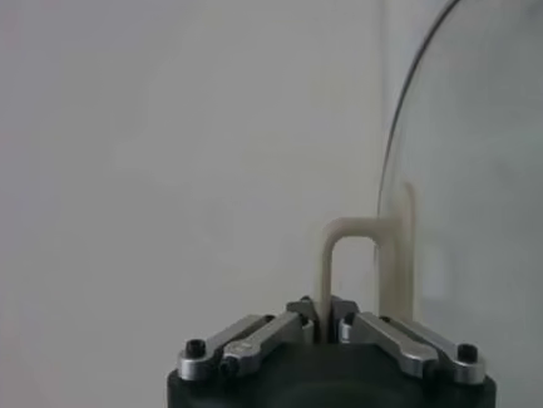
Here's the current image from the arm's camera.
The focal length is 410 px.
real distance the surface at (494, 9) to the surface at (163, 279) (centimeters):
48.2
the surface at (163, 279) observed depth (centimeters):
56.7
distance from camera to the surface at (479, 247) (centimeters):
33.1
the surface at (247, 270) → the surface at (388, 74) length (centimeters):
31.9
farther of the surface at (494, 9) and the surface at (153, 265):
surface at (153, 265)
